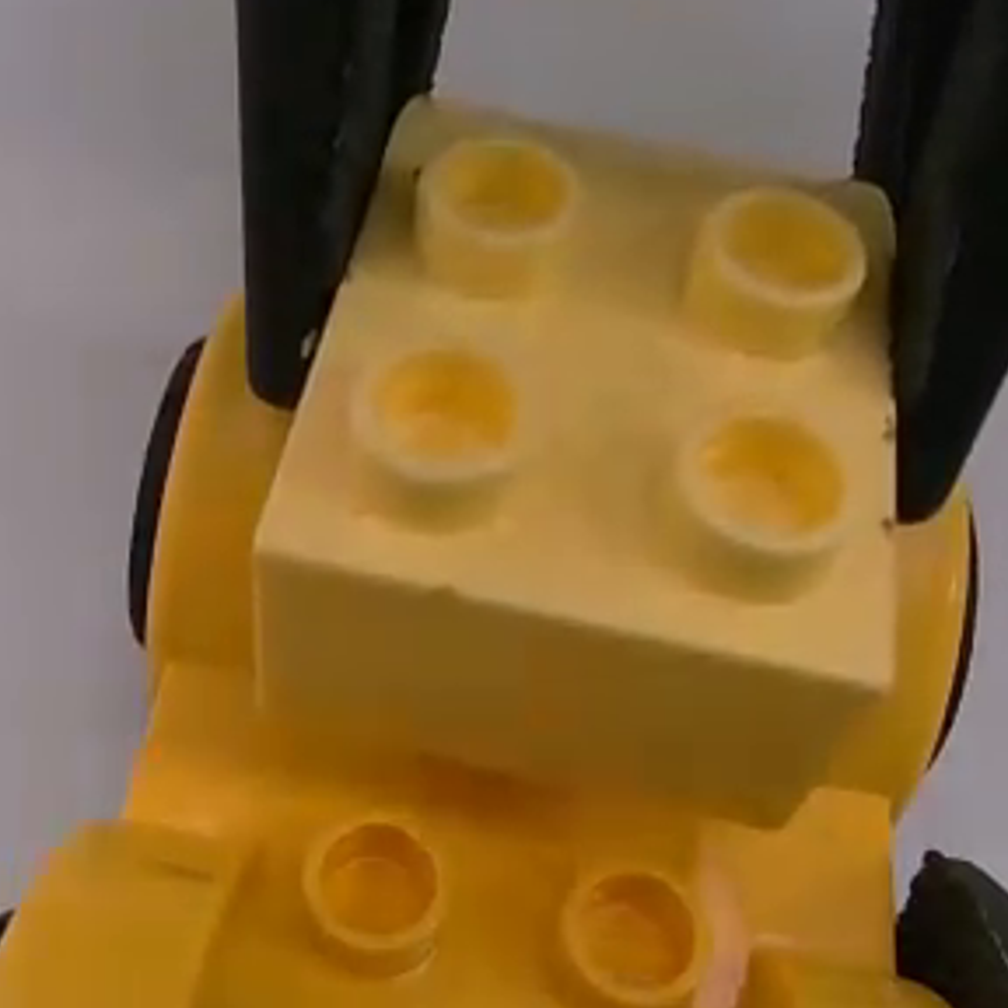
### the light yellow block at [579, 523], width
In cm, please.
Roughly 3.3 cm

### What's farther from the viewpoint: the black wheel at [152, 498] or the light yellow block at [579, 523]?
The black wheel

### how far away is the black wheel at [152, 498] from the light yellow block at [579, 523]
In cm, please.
Roughly 4.1 cm

